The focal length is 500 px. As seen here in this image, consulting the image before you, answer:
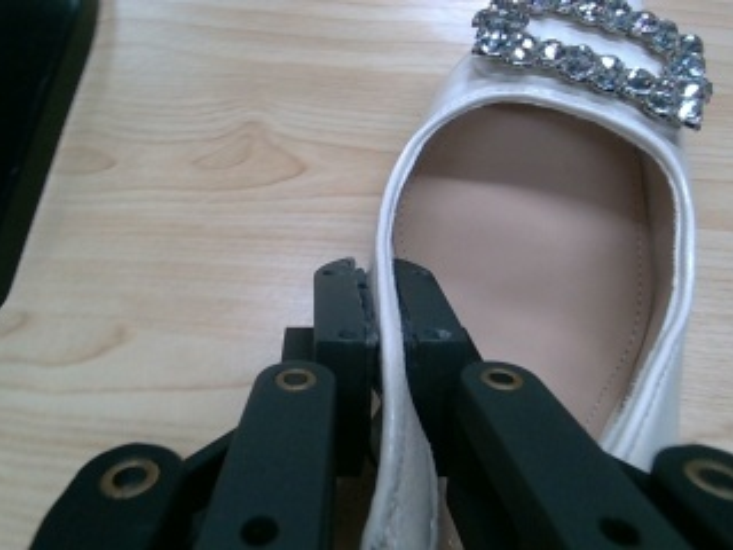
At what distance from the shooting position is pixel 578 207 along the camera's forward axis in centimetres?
15.0

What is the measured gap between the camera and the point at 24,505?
132 millimetres

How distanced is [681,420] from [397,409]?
9.5 cm

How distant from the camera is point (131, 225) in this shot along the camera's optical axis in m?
0.159

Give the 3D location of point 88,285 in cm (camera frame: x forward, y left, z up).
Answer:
(15.3, 8.9, -0.3)

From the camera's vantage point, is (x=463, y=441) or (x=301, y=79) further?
(x=301, y=79)

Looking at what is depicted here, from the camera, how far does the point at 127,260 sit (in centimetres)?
15.5

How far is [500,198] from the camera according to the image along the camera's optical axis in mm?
155

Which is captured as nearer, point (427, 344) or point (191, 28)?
point (427, 344)

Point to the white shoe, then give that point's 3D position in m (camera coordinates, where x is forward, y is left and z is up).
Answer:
(580, 262), at (0.143, -0.059, 0.004)

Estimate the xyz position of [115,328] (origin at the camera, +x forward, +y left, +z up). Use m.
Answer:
(0.148, 0.077, -0.017)

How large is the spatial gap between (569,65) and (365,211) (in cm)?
6.8

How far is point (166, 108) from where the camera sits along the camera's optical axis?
17.3 centimetres

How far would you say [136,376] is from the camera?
0.470ft

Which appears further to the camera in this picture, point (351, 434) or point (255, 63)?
point (255, 63)

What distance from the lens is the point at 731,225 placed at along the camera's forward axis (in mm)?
154

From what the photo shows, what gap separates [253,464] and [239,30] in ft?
0.573

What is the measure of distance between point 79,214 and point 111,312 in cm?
3.8
